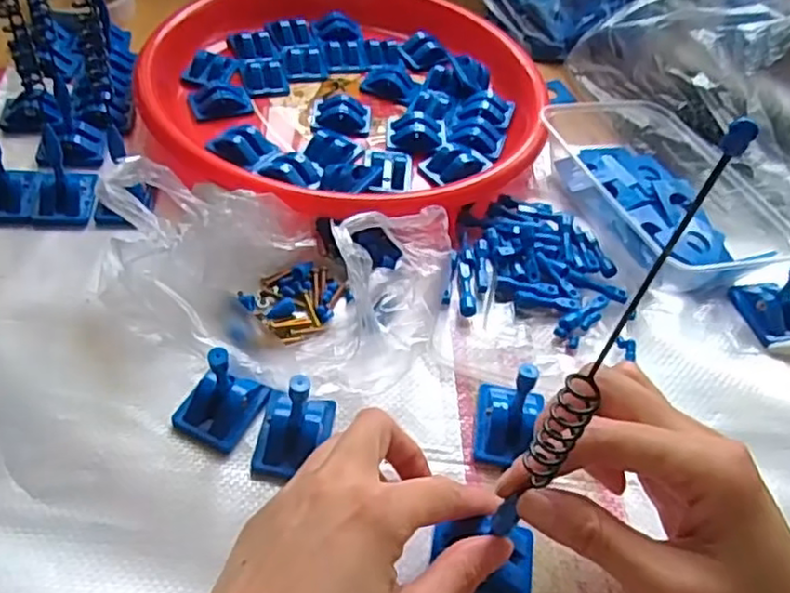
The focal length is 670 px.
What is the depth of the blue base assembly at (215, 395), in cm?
32.0
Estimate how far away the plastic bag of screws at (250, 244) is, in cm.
37.3
